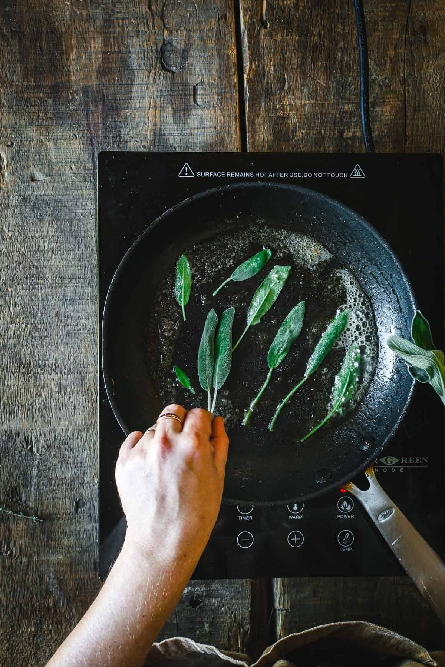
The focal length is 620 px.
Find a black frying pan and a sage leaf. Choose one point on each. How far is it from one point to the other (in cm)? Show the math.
Black frying pan: pixel (254, 445), depth: about 54.6 cm
Sage leaf: pixel (280, 347), depth: about 54.1 cm
Difference in the image plane: about 8.9 cm
Depth difference = 54.6 - 54.1 = 0.5 cm
Straight-line distance = sqrt(difference in the image plane^2 + depth difference^2) = sqrt(8.9^2 + 0.5^2) = 8.9 cm
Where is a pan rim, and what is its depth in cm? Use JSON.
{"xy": [221, 191], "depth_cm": 52.7}
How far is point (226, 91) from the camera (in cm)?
56.8
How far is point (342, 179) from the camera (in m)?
0.534
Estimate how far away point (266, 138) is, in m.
0.568
